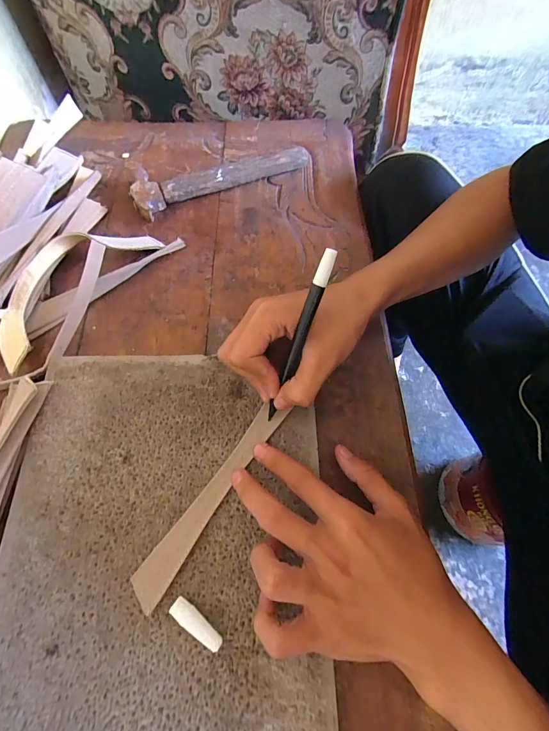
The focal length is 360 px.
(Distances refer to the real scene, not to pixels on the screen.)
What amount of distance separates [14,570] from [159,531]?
0.09m

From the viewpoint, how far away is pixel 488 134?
3.838 feet

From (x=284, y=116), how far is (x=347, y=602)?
574 mm

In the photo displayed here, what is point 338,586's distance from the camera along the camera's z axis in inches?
8.48

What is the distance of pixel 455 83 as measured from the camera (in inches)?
42.72

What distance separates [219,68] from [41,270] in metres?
0.35

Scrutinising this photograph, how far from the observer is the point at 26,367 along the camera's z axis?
0.32m

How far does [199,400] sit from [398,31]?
1.568 feet

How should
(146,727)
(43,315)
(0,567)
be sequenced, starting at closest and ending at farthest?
(146,727)
(0,567)
(43,315)

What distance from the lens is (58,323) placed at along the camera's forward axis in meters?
0.34

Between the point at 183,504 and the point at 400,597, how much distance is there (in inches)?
5.95

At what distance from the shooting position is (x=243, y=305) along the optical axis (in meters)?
0.35

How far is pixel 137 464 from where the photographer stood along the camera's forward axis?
275 mm

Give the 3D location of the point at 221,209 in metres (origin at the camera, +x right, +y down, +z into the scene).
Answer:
(-0.061, -0.183, 0.411)

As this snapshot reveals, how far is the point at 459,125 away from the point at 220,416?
55.82 inches

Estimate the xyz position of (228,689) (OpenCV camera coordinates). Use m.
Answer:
(-0.026, 0.189, 0.219)

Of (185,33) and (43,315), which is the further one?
(185,33)

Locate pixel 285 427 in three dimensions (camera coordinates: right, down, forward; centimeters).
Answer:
(0.9, 4.8, 28.3)

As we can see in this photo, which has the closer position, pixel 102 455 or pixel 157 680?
pixel 157 680

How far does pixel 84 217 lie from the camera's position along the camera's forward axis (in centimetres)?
39.0

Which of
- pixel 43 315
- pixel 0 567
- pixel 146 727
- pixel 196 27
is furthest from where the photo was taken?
pixel 196 27

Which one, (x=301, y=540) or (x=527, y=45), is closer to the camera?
(x=301, y=540)

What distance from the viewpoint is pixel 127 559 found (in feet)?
0.81
